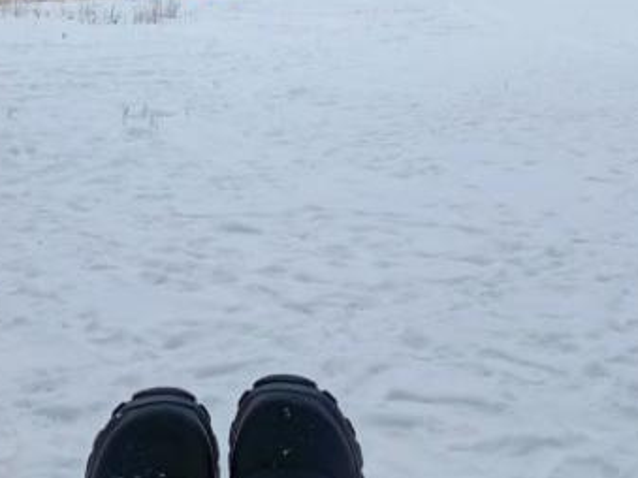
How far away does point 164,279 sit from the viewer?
4.09m

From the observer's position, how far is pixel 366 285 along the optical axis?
409cm

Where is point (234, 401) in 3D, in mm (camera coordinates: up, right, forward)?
(-530, -282, 3061)

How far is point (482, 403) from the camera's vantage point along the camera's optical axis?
123 inches

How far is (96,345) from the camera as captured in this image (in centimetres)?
344

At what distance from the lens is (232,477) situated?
2.14 metres

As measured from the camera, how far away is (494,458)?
2.80 meters

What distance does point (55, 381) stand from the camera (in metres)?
3.15

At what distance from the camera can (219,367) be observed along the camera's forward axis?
3.28 metres

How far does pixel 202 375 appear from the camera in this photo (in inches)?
127
